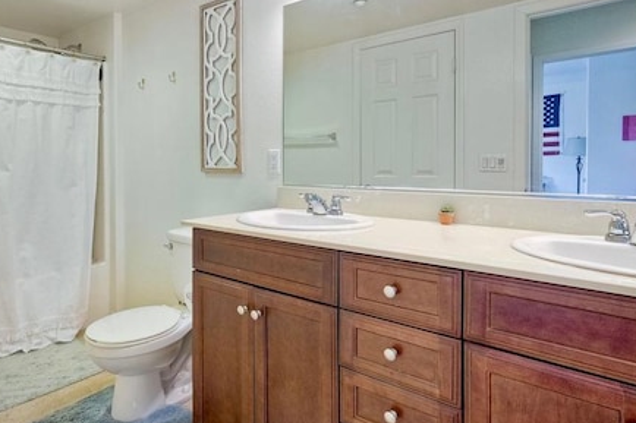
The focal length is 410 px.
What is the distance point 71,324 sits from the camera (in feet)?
8.25

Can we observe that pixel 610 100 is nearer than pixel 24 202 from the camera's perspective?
Yes

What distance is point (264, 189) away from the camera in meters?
2.02

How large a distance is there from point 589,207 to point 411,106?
657 mm

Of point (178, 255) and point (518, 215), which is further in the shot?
point (178, 255)

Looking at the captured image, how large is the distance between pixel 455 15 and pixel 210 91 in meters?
1.22

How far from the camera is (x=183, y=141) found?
2.28 metres

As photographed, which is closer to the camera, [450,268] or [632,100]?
[450,268]

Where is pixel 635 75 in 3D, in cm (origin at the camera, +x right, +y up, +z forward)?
(90, 40, 131)

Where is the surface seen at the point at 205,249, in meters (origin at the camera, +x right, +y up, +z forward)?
(-0.42, -0.14, 1.50)

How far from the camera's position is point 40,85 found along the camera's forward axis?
2241mm

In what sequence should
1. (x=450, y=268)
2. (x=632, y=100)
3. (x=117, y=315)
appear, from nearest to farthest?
(x=450, y=268)
(x=632, y=100)
(x=117, y=315)

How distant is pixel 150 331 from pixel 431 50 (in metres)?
1.61

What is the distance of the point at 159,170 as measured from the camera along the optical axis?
7.98 feet

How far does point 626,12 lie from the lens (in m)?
1.29

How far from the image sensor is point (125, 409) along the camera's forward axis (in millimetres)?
1781

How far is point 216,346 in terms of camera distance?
1508mm

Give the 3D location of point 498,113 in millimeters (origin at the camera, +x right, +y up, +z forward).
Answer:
(602, 341, 1484)

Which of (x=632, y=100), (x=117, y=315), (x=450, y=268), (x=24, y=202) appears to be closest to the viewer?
(x=450, y=268)

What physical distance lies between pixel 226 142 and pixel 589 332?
1.66m

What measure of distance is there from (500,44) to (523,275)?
0.90 metres

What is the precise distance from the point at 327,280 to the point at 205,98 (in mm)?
1378

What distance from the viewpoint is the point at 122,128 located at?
2613mm
